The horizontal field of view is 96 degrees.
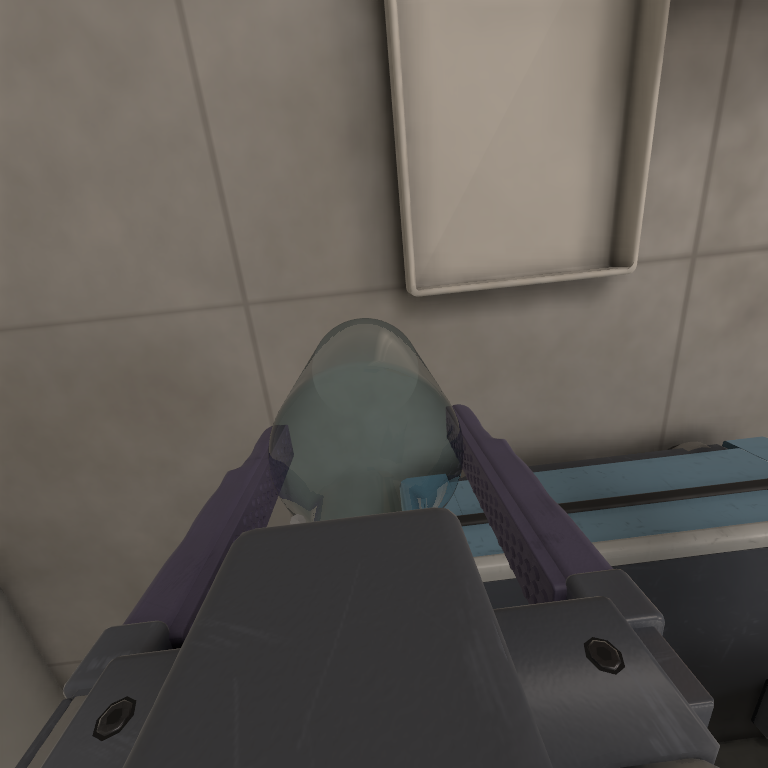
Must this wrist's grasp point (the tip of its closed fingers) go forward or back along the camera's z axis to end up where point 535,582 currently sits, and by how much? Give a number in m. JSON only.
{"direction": "back", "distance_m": 0.088}

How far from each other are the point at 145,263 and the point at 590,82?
565mm

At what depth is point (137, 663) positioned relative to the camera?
5.4cm

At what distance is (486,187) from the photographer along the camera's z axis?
420 millimetres

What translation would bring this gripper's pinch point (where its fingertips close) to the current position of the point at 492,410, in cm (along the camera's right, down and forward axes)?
(17.1, 1.7, 35.5)

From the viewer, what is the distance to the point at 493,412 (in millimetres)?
524

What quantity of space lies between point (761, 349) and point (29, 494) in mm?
1118

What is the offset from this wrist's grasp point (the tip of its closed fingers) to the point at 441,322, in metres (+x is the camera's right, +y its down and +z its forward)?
(0.086, -0.107, 0.309)

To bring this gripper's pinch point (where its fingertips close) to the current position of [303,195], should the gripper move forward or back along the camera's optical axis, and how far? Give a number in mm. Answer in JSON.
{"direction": "forward", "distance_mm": 252}

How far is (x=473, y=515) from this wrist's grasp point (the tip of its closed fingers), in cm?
28.5

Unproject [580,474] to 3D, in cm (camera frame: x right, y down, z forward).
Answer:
(26.5, 12.2, 46.9)

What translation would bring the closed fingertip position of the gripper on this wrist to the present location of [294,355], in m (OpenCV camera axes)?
(-0.117, -0.062, 0.313)

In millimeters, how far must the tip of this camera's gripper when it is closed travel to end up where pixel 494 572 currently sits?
258

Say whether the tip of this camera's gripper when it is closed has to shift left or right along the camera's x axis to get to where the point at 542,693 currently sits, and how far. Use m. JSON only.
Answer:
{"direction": "right", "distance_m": 0.028}

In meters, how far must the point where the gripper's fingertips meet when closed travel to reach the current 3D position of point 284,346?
0.342

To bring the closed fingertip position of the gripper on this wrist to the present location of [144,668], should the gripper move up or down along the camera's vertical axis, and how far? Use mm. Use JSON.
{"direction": "down", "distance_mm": 21}

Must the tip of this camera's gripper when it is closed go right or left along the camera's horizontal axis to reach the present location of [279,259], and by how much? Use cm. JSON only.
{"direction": "left", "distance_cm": 12.5}

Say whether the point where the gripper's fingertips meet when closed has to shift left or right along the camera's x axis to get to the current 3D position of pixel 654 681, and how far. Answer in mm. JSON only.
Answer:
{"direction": "right", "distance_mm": 42}

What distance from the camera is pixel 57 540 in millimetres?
553

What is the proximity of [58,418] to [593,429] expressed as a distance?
31.07 inches
